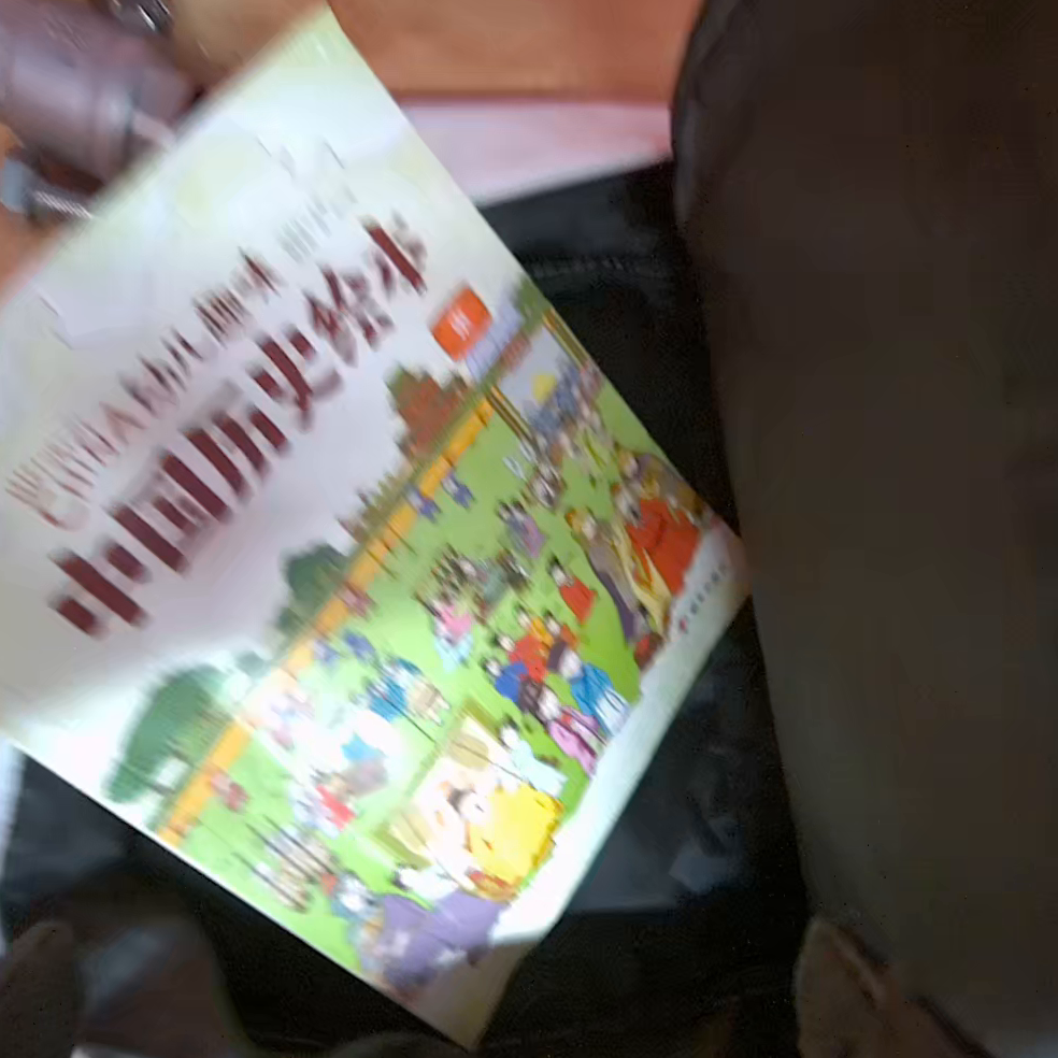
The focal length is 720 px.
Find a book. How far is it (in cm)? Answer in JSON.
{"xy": [280, 554], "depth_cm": 20.0}
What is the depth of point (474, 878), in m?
0.23
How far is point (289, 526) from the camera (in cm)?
20.1
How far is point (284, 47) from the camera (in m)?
0.19
